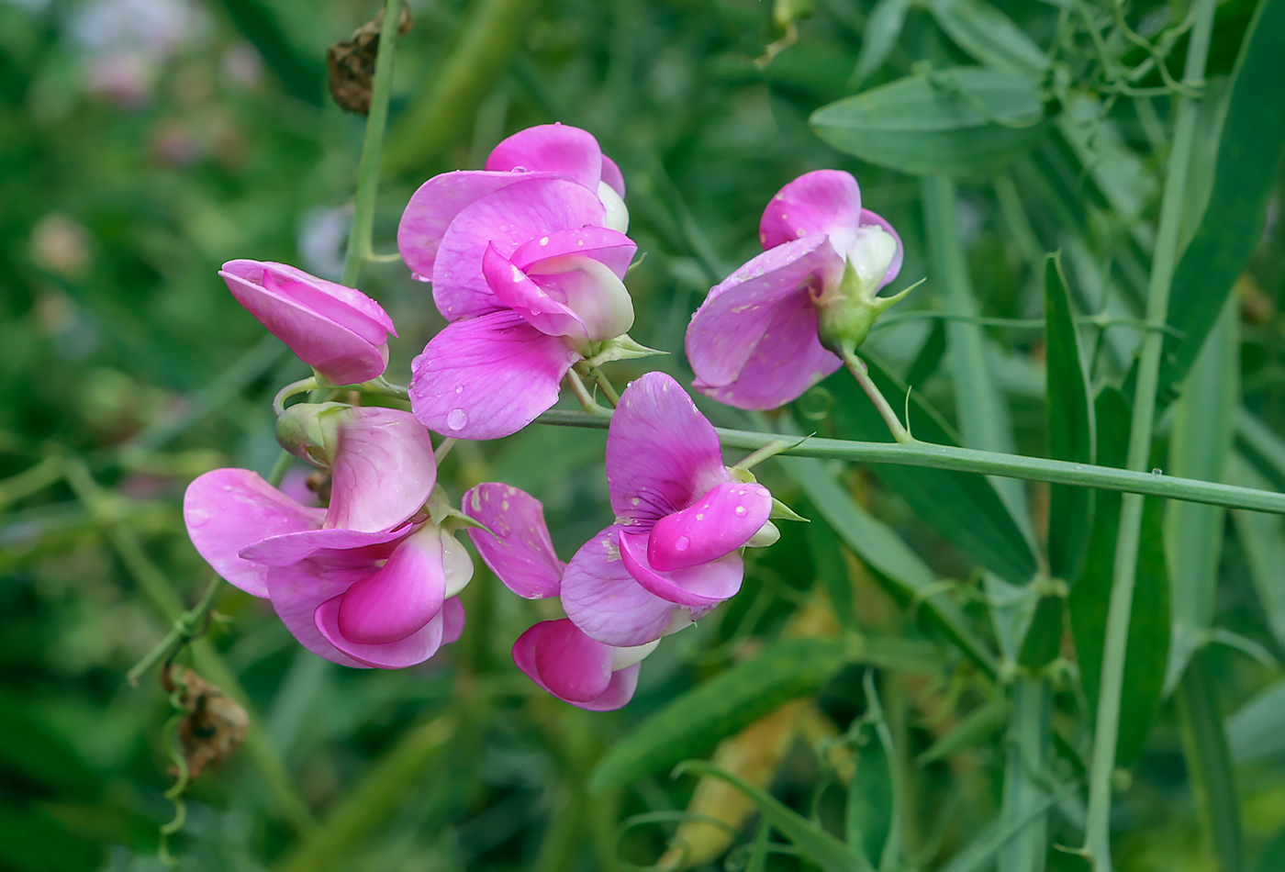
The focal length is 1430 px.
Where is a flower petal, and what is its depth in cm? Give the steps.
Location: (507, 235)
Opposite edges: (433, 292), (575, 183)
Span in pixels = sqrt((575 - 433)^2 + (292 - 183)^2) = 179 px
Actual span: about 1.8 cm
Depth = focal length * actual span / span in pixels = 1430 * 1.8 / 179 = 14.4 cm
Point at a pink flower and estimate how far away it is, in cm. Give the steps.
Location: (516, 279)
Opposite edges: (466, 438), (567, 128)
Span in pixels = sqrt((567 - 466)^2 + (438 - 128)^2) = 326 px
Actual span: about 3.2 cm
Depth = focal length * actual span / span in pixels = 1430 * 3.2 / 326 = 14.0 cm
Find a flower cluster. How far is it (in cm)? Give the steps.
Location: (497, 382)
Opposite edges: (225, 576), (888, 228)
Span in pixels = sqrt((888 - 225)^2 + (576 - 228)^2) = 749 px
Actual span: about 7.3 cm
Depth = focal length * actual span / span in pixels = 1430 * 7.3 / 749 = 13.9 cm
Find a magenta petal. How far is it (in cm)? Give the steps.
Location: (487, 376)
Opposite edges: (410, 401), (574, 351)
Span in pixels = sqrt((574 - 410)^2 + (401 - 351)^2) = 171 px
Actual span: about 1.6 cm
Depth = focal length * actual span / span in pixels = 1430 * 1.6 / 171 = 13.4 cm
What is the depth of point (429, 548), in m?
0.14
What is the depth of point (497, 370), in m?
0.14
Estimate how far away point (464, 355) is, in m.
0.14
